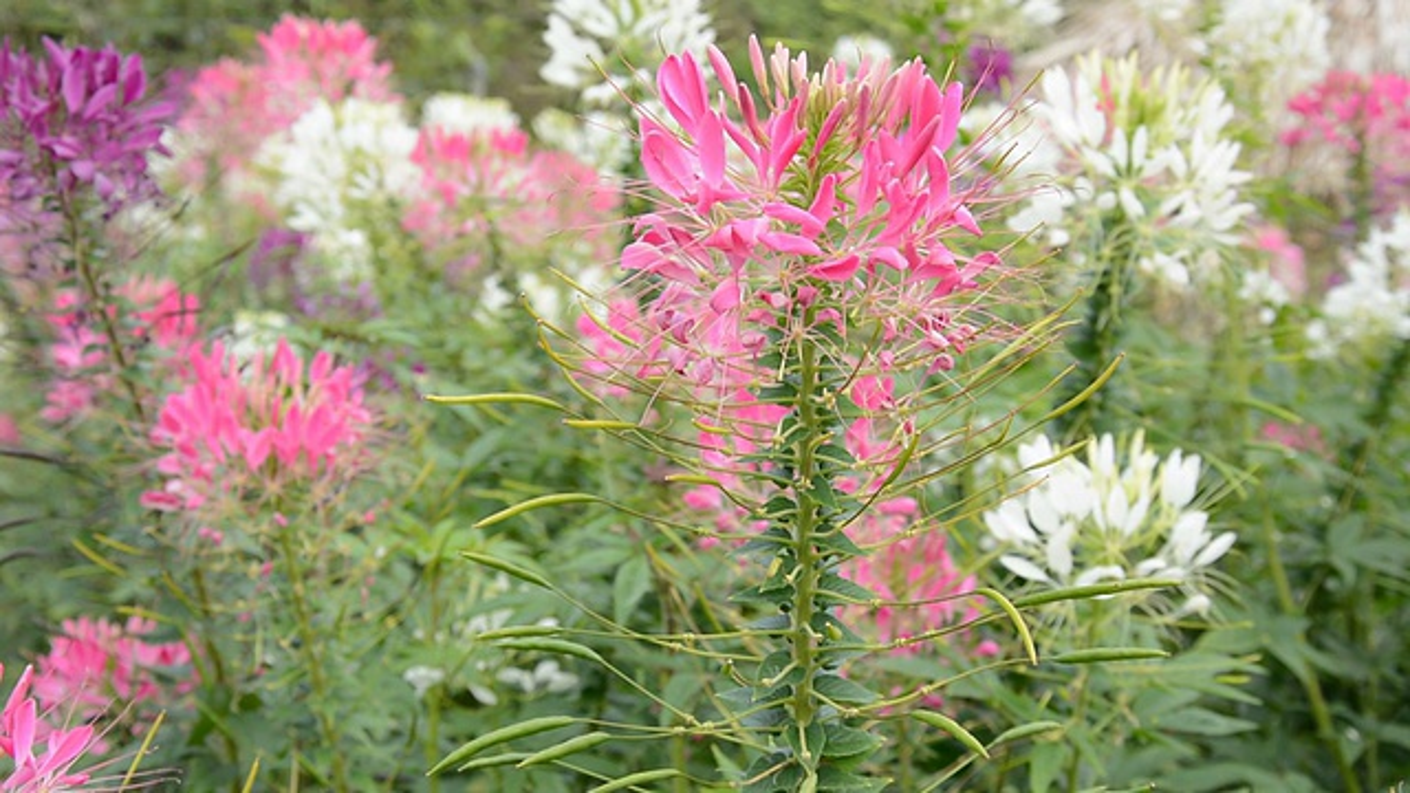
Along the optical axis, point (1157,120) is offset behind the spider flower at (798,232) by 14.2 inches.
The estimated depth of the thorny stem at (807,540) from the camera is 27.5 inches.
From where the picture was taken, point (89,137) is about 39.8 inches away.
